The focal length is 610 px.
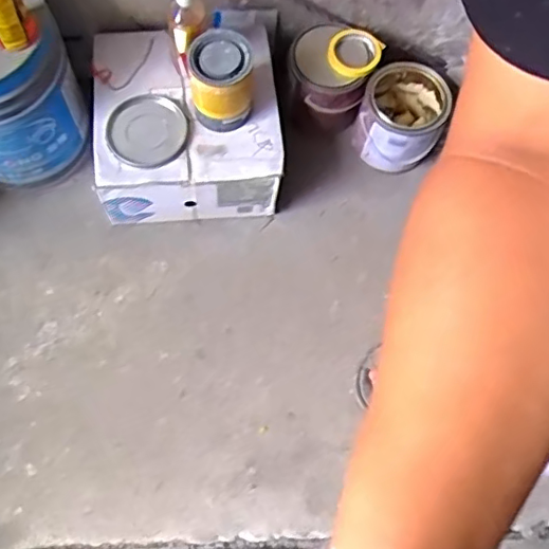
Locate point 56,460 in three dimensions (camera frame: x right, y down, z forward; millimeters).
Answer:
(-388, 332, 1052)

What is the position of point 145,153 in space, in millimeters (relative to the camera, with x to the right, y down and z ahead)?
(-232, -217, 1078)

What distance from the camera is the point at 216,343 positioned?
1.135 meters

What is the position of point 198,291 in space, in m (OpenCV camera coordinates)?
(-0.148, 0.033, 1.166)

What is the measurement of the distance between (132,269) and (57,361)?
0.739ft

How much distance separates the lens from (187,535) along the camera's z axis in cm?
102.6

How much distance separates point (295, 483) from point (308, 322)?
11.58 inches

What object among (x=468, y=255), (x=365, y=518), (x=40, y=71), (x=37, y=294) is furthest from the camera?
(x=37, y=294)

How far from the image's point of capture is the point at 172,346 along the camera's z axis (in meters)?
1.129

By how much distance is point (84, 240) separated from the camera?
1.214 m

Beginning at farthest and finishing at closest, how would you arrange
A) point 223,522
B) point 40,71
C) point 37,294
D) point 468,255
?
point 37,294 > point 223,522 > point 40,71 > point 468,255

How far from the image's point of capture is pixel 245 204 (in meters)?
1.168

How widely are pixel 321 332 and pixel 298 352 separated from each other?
5.8 centimetres

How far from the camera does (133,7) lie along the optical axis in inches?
44.68

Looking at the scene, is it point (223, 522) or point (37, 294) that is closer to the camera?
point (223, 522)

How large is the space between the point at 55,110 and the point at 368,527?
1.017 meters

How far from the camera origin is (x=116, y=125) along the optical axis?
43.03 inches

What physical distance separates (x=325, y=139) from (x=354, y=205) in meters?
0.156

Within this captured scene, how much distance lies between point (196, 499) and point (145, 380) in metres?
0.230

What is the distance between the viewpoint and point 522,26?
22.7 centimetres

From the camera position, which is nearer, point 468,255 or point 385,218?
point 468,255

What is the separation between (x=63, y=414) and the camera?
1.079 m
